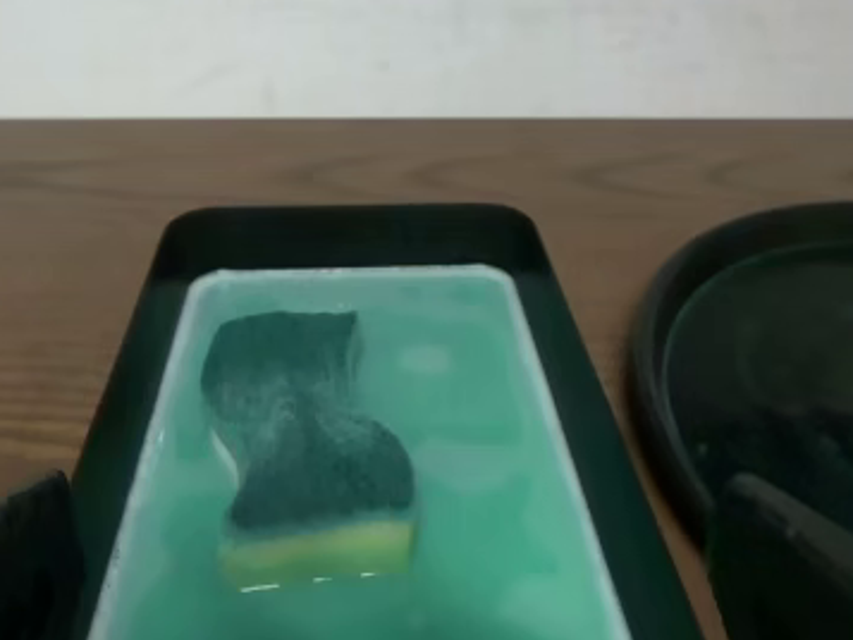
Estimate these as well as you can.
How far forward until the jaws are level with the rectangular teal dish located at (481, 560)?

12.4cm

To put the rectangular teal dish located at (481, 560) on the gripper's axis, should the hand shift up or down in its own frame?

down

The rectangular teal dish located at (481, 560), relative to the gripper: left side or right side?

right

